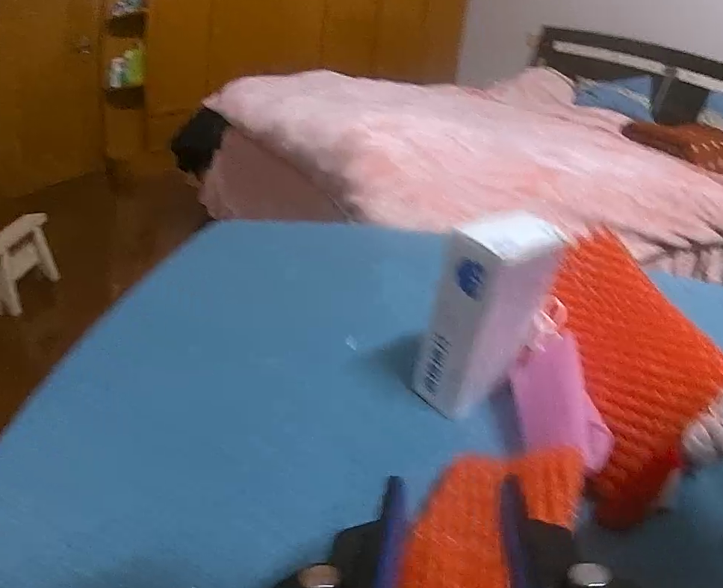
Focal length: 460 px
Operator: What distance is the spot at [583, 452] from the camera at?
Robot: roughly 17.0 centimeters
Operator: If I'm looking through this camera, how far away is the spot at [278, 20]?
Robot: roughly 254.9 centimeters
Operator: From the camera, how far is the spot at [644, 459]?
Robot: roughly 16.7 centimeters
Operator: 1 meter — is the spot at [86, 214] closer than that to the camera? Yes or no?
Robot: no
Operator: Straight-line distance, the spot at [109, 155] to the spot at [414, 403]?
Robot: roughly 313.7 centimeters
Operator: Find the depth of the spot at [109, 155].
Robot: roughly 264.2 centimeters
